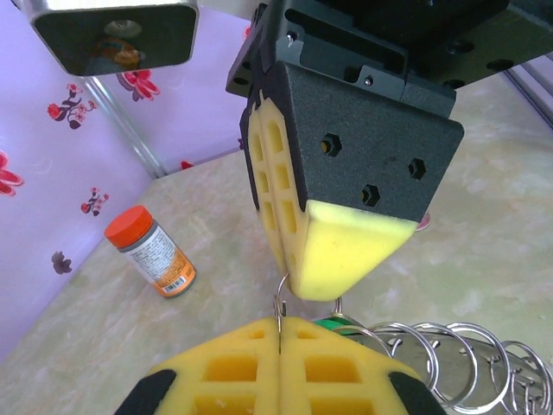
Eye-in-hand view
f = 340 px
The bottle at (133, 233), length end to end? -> 11.3 centimeters
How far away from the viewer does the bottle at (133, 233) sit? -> 36.0 centimeters
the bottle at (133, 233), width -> 4.9 centimeters
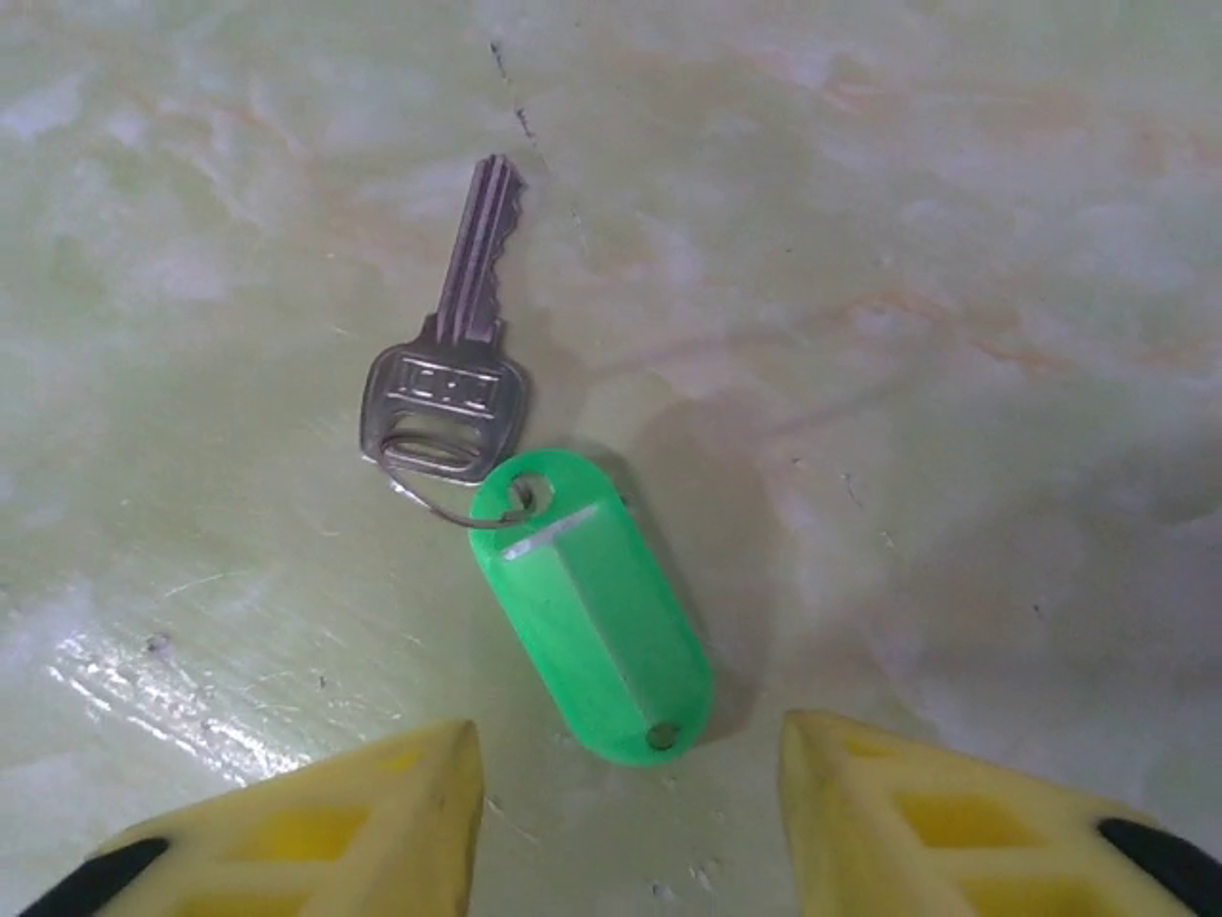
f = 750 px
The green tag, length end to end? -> 4.9 centimeters
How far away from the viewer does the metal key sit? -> 11.4 centimeters
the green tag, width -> 2.2 centimeters
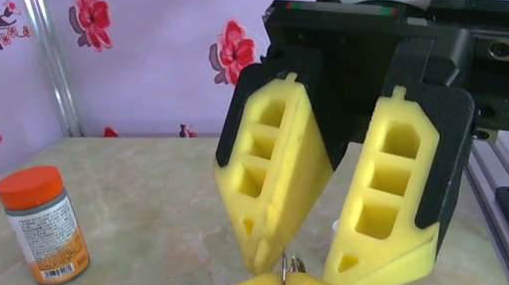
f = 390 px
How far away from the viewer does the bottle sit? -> 34.5 centimeters
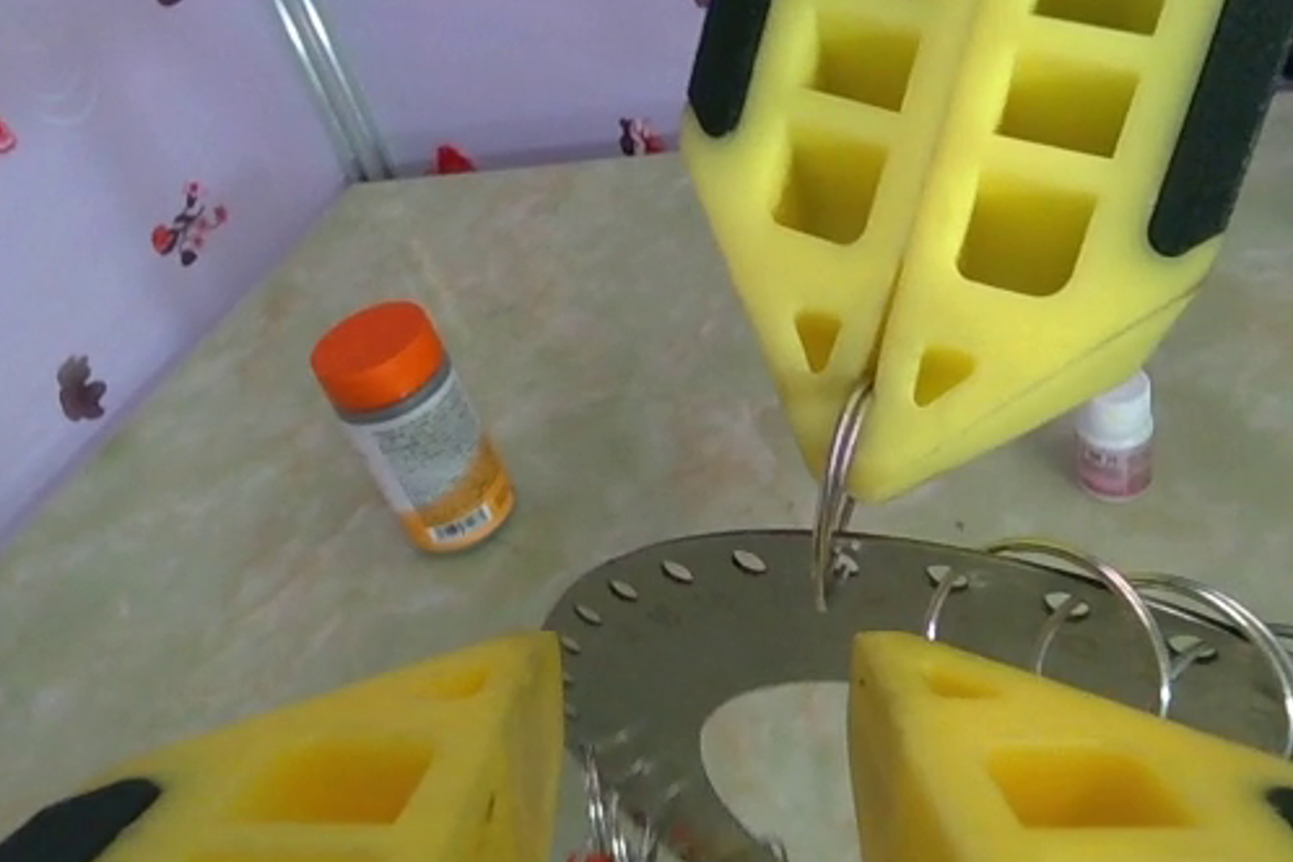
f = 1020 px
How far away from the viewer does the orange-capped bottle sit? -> 40.7 centimeters
